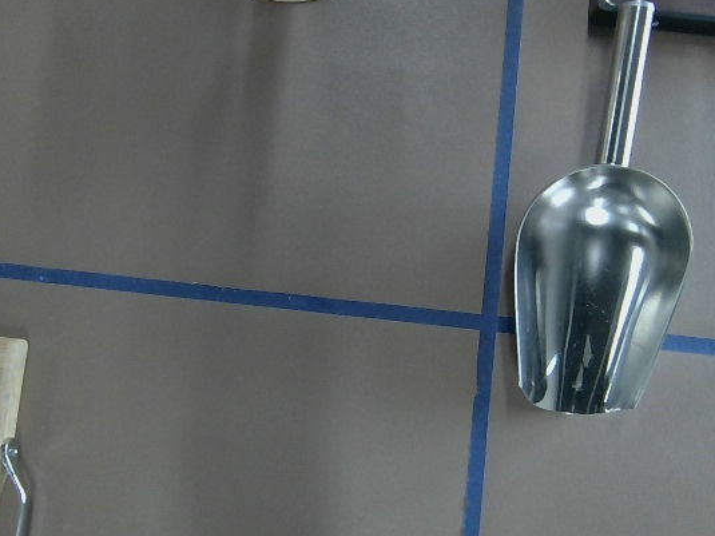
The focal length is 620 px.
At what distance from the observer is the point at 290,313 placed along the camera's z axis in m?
0.392

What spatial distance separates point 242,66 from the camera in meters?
0.410

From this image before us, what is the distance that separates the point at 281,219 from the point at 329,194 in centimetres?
3.5

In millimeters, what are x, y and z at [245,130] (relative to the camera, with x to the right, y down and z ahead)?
(-74, -91, 405)

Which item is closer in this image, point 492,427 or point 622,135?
point 622,135

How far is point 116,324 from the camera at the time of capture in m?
0.391

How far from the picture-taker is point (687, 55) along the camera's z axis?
411 millimetres

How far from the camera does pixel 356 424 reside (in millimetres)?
385

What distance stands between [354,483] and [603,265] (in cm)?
19.7

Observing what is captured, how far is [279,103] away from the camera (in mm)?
407

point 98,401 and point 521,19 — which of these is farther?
point 521,19

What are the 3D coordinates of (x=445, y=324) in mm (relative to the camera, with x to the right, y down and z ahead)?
(55, 35, 392)

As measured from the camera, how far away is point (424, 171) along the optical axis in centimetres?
40.2

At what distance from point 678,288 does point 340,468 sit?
225 mm

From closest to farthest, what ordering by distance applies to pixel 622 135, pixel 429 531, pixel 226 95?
pixel 622 135, pixel 429 531, pixel 226 95

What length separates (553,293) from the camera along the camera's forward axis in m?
0.365

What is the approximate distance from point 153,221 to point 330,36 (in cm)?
17.0

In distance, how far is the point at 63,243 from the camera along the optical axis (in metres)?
0.397

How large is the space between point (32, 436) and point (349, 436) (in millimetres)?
200

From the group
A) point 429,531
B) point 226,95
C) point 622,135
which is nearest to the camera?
point 622,135

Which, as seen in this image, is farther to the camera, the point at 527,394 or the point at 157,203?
the point at 157,203

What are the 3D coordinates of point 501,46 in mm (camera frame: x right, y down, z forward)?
(95, -146, 412)

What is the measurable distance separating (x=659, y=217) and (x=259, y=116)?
250 millimetres
